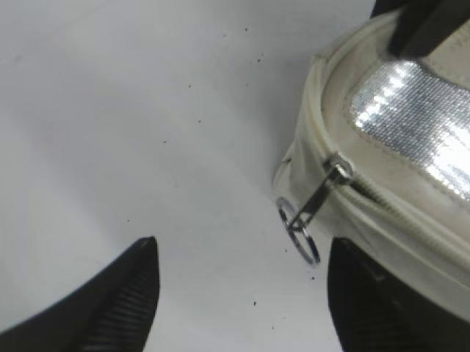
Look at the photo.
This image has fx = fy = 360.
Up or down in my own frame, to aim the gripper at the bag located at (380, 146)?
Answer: Up.
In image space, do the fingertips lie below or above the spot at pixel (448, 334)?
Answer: Above.
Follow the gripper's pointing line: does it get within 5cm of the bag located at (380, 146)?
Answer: No.
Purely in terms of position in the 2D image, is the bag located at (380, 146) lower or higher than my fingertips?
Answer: Higher.
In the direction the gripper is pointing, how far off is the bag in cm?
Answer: ~3.4cm.
